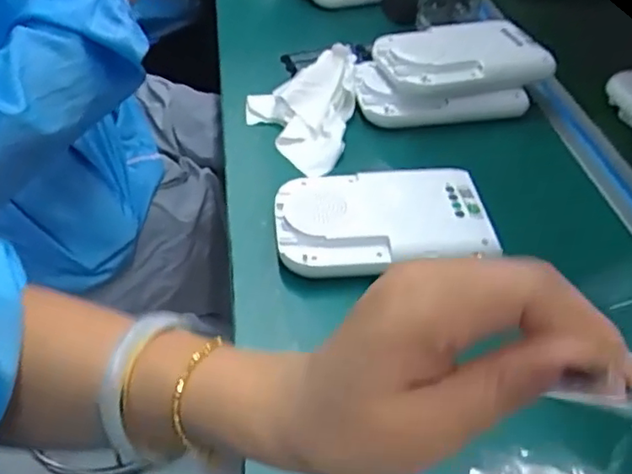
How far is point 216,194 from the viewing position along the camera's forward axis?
31.32 inches

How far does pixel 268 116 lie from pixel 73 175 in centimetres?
28.6

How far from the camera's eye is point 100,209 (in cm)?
71.8

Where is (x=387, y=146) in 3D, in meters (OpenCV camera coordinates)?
(0.064, -0.081, 0.549)

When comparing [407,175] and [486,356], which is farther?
[407,175]

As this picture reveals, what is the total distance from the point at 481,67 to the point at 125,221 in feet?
1.444

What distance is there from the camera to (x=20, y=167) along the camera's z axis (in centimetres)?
55.3

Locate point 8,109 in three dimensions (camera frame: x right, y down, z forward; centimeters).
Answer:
(-23.9, -10.0, 47.8)

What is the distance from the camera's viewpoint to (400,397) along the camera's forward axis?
0.638 feet

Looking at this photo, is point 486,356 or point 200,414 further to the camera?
point 200,414

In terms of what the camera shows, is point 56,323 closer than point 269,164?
Yes

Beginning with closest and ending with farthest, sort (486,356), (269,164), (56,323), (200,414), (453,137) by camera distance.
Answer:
(486,356) < (200,414) < (56,323) < (269,164) < (453,137)

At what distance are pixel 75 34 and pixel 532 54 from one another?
40.1 cm

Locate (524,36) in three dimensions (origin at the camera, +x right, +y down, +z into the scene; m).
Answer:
(0.191, -0.184, 0.563)

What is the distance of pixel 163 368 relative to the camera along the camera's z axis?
0.262 metres

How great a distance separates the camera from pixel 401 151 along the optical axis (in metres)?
0.558

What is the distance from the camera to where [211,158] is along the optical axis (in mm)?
810

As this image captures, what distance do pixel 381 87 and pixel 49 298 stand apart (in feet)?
1.146

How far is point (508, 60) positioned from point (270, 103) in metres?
0.217

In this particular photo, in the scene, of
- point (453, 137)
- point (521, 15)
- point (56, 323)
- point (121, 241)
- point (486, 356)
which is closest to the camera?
point (486, 356)

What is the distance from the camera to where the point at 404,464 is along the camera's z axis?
8.22 inches

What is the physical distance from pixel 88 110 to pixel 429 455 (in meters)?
0.445

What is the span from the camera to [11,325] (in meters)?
0.261
